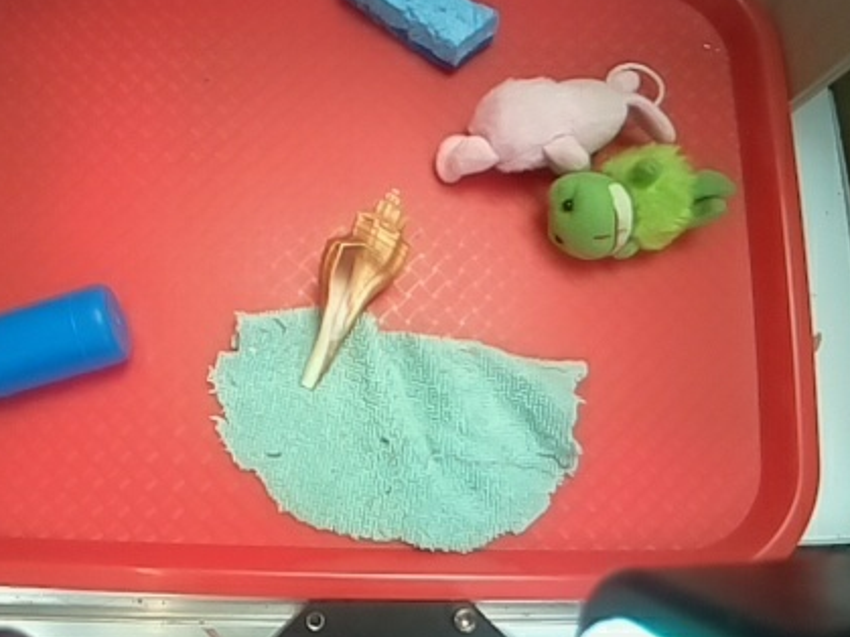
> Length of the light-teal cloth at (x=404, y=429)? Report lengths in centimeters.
That's around 15.6 centimeters.
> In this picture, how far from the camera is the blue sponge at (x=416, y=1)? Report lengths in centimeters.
It's roughly 28.5 centimeters from the lens.
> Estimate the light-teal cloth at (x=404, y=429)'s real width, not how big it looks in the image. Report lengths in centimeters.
Maybe 8.9 centimeters.
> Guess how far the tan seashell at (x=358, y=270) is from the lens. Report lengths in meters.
It's about 0.270 meters away.
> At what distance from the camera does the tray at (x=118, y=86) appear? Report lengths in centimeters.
Its depth is about 29.5 centimeters.
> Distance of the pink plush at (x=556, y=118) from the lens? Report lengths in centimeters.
Estimated at 26.9 centimeters.
